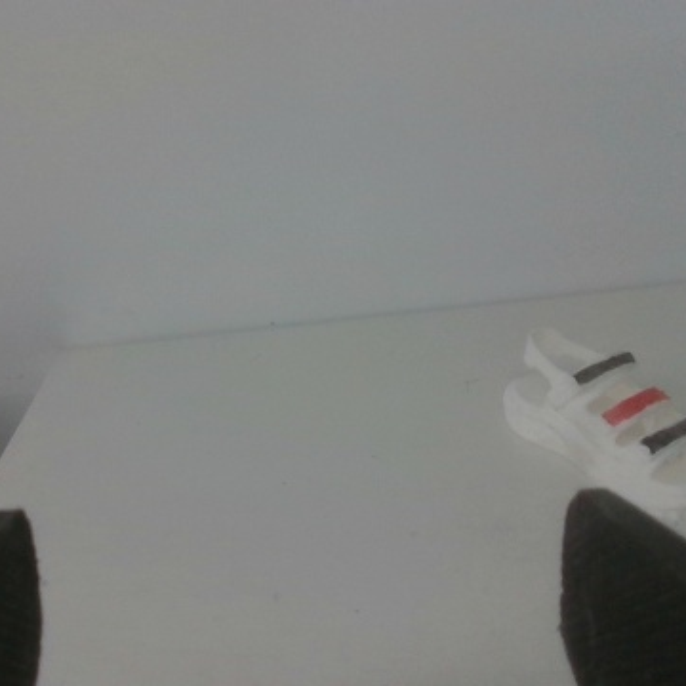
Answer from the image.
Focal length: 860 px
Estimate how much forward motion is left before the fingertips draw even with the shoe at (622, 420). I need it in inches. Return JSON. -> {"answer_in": 10.7}
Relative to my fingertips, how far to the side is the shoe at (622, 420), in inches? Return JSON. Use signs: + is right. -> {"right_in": 6.3}
